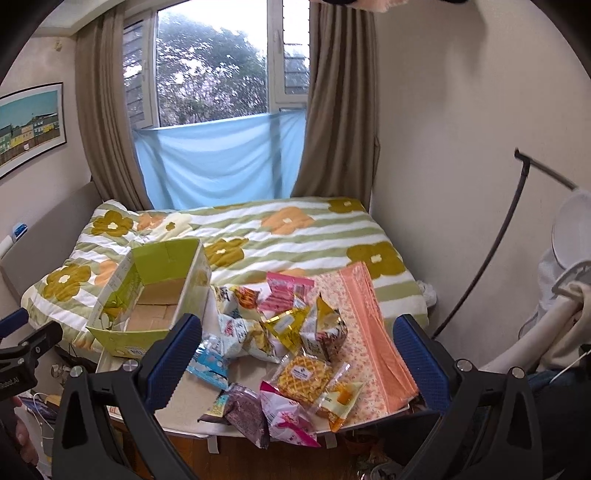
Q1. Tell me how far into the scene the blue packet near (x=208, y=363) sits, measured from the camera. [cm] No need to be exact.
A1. Roughly 35 centimetres

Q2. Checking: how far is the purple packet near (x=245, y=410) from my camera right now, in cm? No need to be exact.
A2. Roughly 27 centimetres

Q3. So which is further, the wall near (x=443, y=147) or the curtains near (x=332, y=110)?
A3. The curtains

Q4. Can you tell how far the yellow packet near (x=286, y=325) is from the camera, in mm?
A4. Roughly 414 millimetres

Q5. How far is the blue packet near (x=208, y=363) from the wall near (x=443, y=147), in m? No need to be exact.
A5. Roughly 1.19 metres

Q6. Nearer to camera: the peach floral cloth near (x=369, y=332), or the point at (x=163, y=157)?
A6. The peach floral cloth near (x=369, y=332)

